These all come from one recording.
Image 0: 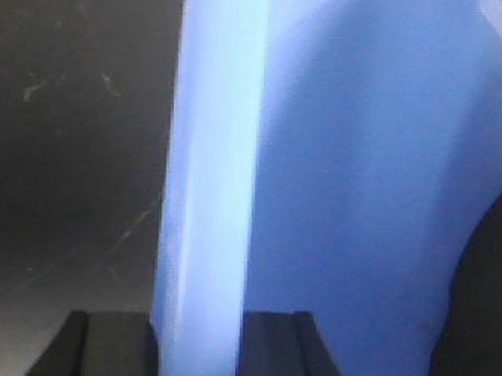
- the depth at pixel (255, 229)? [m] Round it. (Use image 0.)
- 0.17 m
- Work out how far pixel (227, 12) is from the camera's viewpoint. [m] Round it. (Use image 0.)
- 0.09 m
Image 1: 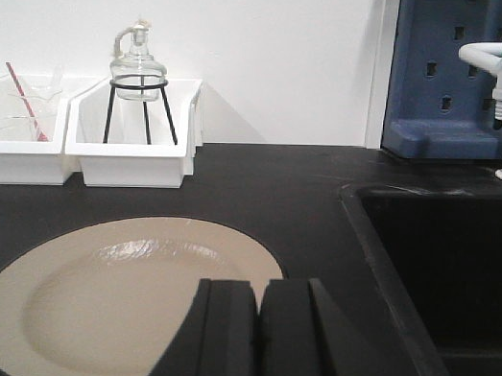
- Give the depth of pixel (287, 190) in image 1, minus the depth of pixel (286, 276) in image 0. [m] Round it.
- 0.48 m
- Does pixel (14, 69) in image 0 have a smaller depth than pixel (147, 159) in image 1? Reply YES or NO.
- YES
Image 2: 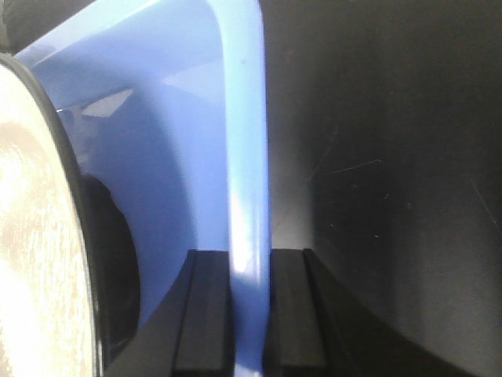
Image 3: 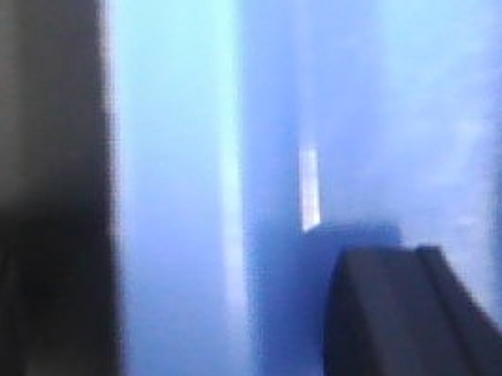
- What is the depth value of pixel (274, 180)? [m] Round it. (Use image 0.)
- 0.17 m
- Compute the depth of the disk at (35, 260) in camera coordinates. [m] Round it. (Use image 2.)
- 0.18 m
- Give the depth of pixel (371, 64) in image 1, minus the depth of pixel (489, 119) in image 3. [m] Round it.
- 0.67 m
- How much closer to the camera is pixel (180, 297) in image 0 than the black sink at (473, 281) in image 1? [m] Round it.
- 0.61 m
